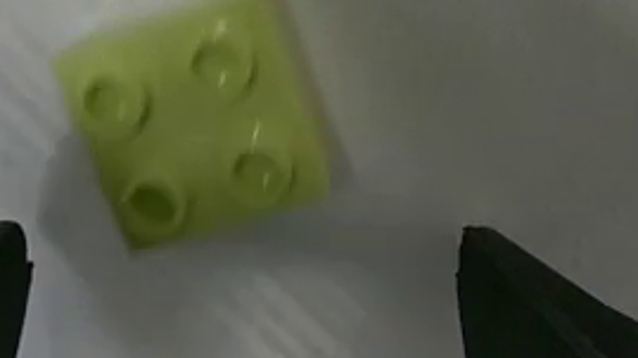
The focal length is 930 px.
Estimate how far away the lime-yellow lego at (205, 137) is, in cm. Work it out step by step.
True span ≈ 3.2 cm
Opposite edges: (164, 14), (234, 225)
Apparent span = √((234 − 164)² + (225 − 14)²) = 222 px
Distance from the camera = focal length × true span ÷ apparent span = 930 × 3.2 ÷ 222 = 13.4 cm
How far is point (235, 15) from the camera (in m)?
0.12
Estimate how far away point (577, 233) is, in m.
0.15
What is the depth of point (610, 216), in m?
0.15
